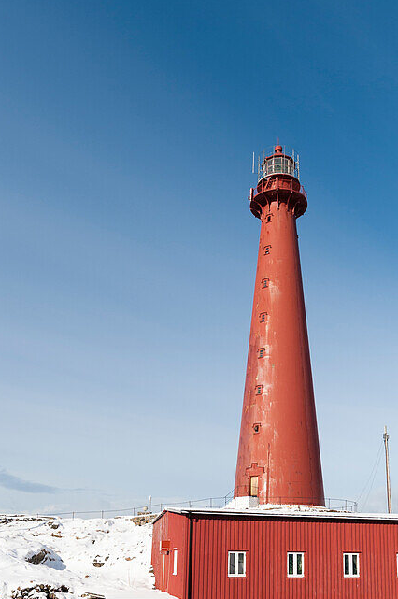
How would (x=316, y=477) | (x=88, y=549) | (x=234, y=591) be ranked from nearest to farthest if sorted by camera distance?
(x=234, y=591)
(x=316, y=477)
(x=88, y=549)

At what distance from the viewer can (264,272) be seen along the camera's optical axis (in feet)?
111

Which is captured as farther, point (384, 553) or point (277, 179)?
point (277, 179)

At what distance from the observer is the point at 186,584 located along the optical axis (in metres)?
25.4

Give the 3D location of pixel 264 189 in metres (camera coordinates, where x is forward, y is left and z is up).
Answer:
(35.07, -3.79, 6.30)

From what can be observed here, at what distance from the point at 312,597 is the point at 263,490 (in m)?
5.21

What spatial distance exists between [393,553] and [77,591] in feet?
50.5

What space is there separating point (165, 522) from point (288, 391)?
29.0ft

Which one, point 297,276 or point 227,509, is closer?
point 227,509

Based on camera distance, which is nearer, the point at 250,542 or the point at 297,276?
the point at 250,542

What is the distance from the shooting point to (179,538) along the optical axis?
26904 millimetres

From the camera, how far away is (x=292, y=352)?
1254 inches

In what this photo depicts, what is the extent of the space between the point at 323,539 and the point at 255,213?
60.4 ft

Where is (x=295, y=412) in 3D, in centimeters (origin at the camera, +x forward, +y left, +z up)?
(3081, -485, -562)

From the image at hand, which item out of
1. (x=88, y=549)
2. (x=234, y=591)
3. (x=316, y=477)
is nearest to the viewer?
(x=234, y=591)

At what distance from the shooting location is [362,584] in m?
26.9

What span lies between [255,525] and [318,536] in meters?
2.88

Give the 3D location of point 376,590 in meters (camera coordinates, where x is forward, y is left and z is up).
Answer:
(27.05, -7.76, -12.68)

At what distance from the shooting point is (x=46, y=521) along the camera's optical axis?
46323 millimetres

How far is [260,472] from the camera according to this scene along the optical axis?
30244 millimetres

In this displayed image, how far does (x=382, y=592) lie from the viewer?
2707 cm

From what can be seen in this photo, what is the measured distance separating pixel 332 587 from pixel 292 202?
19.9m

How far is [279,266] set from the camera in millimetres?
33524
